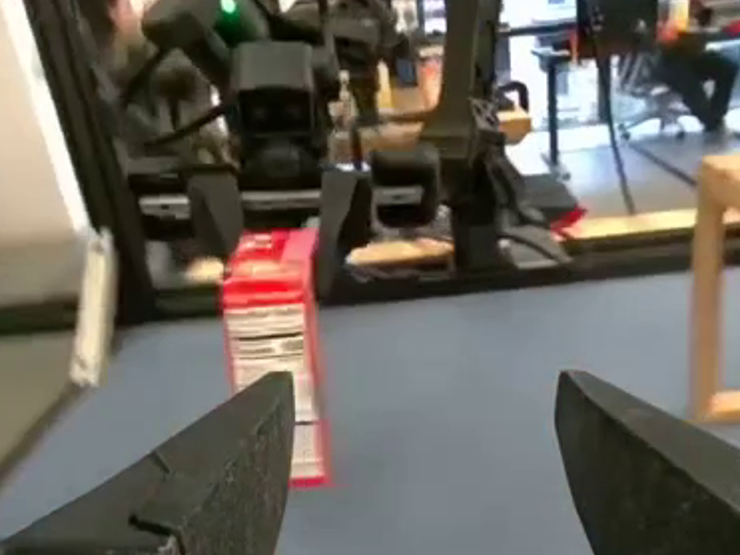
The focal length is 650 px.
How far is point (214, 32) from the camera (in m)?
0.38
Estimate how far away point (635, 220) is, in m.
0.77
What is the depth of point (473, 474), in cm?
40.1
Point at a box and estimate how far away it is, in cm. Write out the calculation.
Pixel: (266, 292)
Endpoints: (227, 362), (317, 356)
Size in pixels = sqrt((317 - 227)^2 + (362 - 356)^2) = 90 px
True size: about 4.3 cm
Depth = focal length * true size / size in pixels = 650 * 4.3 / 90 = 31.1 cm
